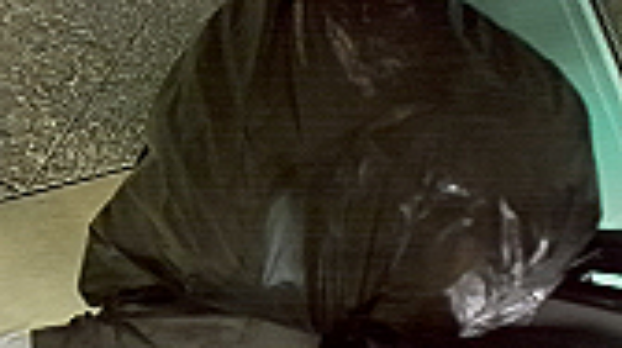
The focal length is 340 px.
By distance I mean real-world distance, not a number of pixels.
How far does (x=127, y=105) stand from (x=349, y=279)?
914 millimetres

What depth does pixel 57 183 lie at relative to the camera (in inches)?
32.08

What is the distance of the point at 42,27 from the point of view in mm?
800

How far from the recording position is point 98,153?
2.779 ft

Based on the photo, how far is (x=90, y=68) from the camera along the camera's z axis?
83.8cm

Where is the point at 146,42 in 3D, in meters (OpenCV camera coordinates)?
(-0.436, -0.350, 0.890)

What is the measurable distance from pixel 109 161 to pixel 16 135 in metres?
0.192

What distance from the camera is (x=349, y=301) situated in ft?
0.426

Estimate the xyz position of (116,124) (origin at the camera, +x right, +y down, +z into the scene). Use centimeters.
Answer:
(-49.9, -12.9, 86.1)

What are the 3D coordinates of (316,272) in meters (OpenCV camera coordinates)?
(0.002, 0.037, 0.129)

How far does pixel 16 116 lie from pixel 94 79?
18.4 centimetres

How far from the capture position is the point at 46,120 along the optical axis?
0.795 m

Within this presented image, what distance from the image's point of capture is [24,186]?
789 mm

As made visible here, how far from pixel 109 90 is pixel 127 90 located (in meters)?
0.042

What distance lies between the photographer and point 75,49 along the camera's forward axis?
2.712ft

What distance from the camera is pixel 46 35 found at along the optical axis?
80.3cm
